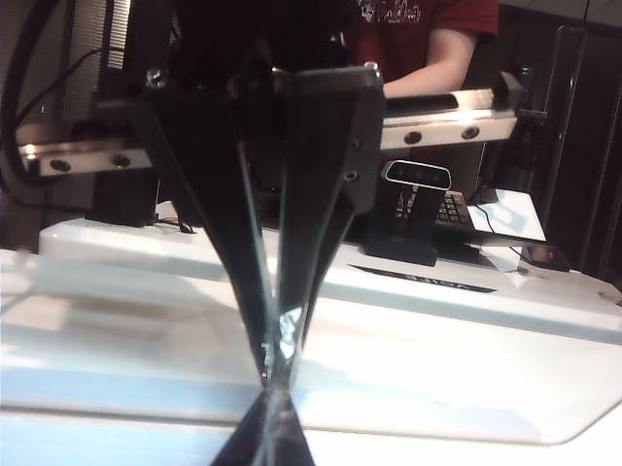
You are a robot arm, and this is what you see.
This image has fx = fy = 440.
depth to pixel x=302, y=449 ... 3.1 in
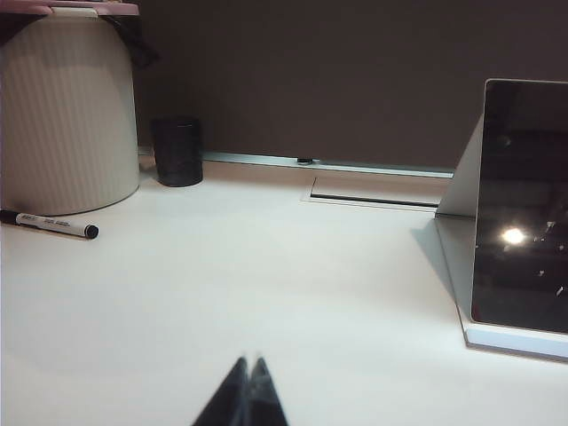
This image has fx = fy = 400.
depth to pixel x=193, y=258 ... 18.2 in
